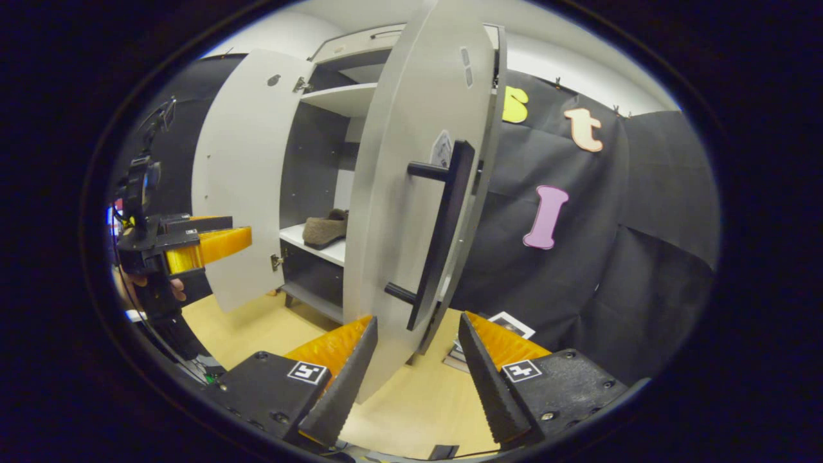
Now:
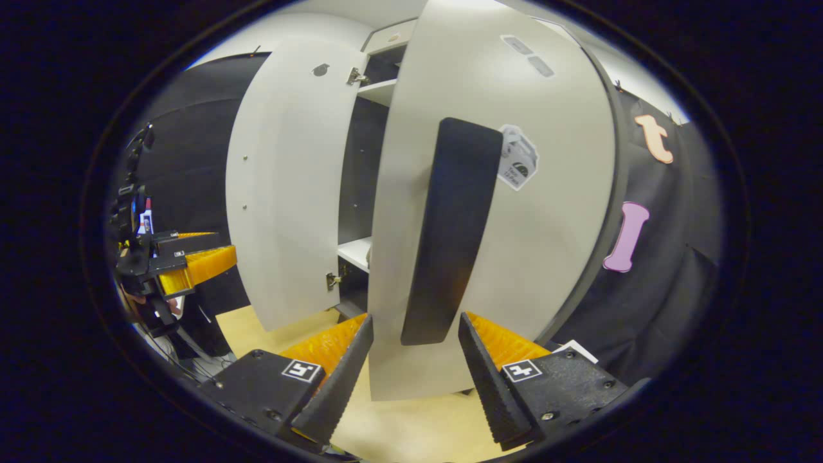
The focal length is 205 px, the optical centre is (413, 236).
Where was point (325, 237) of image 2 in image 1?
[269, 222]
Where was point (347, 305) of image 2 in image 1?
[292, 286]
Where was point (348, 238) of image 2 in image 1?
[288, 223]
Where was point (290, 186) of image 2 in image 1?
[242, 179]
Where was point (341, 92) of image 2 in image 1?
[287, 99]
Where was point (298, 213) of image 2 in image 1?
[247, 202]
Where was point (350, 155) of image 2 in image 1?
[290, 152]
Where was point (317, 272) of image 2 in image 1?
[263, 254]
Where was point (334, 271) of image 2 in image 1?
[277, 252]
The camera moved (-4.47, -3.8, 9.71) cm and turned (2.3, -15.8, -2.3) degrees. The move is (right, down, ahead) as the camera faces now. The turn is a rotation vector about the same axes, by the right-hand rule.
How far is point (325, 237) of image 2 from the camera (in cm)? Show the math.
In image 1: (269, 222)
Lens distortion: too large to triangulate
Depth ≈ 46.1 cm
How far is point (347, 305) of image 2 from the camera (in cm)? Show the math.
In image 1: (292, 286)
Lens distortion: too large to triangulate
Depth ≈ 57.9 cm
